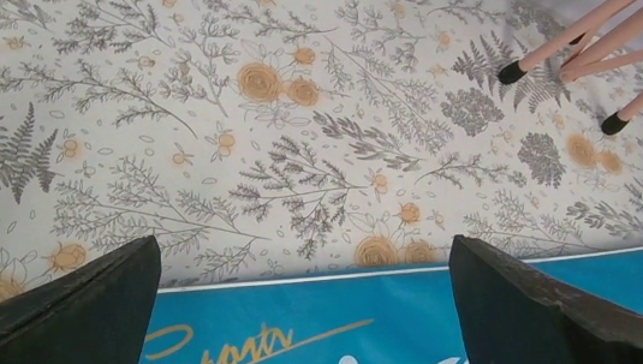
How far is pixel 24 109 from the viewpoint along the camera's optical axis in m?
0.373

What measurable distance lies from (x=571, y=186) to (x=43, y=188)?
49.0 centimetres

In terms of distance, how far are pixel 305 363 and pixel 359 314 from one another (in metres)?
0.054

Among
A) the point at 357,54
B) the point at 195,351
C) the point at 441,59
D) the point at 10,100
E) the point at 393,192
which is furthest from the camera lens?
the point at 441,59

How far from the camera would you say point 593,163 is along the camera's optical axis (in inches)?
22.17

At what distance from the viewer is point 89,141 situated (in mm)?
381

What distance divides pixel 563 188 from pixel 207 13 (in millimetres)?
391

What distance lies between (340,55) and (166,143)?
0.190 metres

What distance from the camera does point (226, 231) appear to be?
0.394 m

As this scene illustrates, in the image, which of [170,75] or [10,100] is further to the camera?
[170,75]

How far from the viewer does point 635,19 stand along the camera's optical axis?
0.499m

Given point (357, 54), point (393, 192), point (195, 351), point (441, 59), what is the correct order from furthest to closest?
point (441, 59) → point (357, 54) → point (393, 192) → point (195, 351)

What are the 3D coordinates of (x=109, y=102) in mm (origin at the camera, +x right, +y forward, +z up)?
(-164, 397, 62)

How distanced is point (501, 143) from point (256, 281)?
0.301 m

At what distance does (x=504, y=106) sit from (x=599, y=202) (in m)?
0.142

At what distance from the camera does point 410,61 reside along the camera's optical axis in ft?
1.714

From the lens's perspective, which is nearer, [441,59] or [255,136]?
[255,136]

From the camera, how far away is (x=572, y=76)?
569mm

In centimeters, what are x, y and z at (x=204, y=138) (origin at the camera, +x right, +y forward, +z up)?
(-9.4, 41.5, 3.5)

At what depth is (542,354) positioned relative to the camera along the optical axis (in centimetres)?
9.2

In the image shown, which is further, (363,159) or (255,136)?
(363,159)

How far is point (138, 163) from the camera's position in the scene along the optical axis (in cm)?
38.8

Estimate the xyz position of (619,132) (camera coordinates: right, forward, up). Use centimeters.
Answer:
(34.3, 59.8, 5.7)
